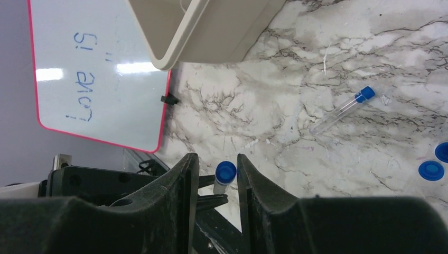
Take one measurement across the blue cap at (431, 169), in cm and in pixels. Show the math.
True size ≈ 1.3 cm
Edges: (431, 160), (431, 180)
Size in the image = 180 - 160 = 20 px
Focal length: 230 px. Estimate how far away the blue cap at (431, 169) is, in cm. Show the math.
Distance from the camera = focal length × true size / size in the image = 230 × 1.3 / 20 = 14.9 cm
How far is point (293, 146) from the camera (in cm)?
31.9
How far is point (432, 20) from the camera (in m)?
0.209
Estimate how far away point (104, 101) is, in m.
0.522
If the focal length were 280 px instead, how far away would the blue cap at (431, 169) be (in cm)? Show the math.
Distance from the camera = focal length × true size / size in the image = 280 × 1.3 / 20 = 18.2 cm
